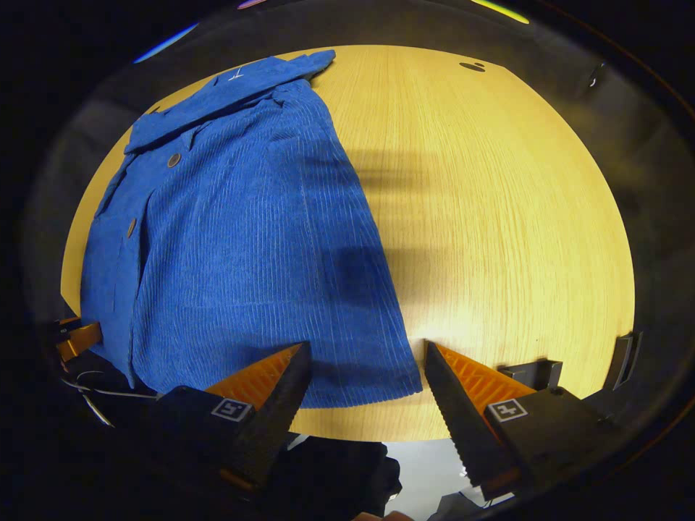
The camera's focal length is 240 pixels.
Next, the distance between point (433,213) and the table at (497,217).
2.4 inches
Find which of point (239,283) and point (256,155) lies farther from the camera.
point (256,155)
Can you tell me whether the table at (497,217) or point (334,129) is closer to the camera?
the table at (497,217)
